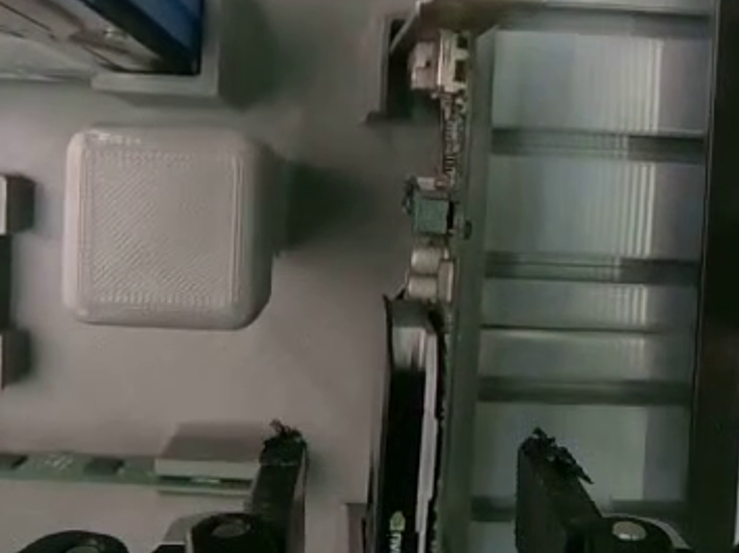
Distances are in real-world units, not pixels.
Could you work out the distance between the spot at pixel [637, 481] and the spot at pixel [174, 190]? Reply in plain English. I get 21.0 centimetres.
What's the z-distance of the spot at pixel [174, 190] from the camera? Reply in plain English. About 11.5 centimetres.
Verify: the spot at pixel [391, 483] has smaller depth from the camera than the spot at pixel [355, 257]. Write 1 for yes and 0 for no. 1
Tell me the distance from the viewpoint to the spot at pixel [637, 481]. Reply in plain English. It's about 27.2 centimetres away.
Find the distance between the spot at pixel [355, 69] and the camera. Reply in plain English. Roughly 25.0 centimetres.
